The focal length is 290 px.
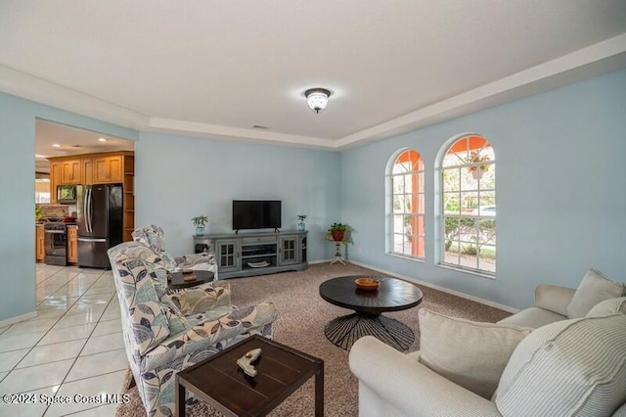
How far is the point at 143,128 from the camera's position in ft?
15.5

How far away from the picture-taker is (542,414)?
776mm

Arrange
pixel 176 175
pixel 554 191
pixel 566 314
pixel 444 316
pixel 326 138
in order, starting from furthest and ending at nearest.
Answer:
pixel 326 138 → pixel 176 175 → pixel 554 191 → pixel 566 314 → pixel 444 316

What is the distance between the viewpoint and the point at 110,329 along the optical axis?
3.12 meters

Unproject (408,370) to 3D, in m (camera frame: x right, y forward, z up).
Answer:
(0.37, 1.11, -0.63)

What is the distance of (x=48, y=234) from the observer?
6336 millimetres

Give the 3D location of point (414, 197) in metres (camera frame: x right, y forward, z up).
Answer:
(1.82, 5.15, 0.20)

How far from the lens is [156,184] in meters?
4.99

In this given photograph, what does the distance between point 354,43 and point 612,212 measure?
2.97 metres

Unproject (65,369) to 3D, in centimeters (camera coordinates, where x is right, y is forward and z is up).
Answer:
(-203, 234, -131)

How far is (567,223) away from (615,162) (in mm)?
716

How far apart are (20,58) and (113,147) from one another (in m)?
3.86

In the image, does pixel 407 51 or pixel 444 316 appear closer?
pixel 444 316

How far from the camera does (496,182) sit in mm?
3736

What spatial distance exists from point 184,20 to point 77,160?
6084mm

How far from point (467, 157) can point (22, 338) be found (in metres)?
5.73

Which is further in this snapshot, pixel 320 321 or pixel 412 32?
pixel 320 321

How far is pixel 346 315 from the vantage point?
3.35 m

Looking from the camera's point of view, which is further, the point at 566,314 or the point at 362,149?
the point at 362,149

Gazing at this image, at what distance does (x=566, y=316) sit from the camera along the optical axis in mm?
2100

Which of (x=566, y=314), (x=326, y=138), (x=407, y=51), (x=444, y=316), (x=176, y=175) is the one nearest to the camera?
(x=444, y=316)

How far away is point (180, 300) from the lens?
2510 mm

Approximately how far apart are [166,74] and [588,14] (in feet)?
12.3
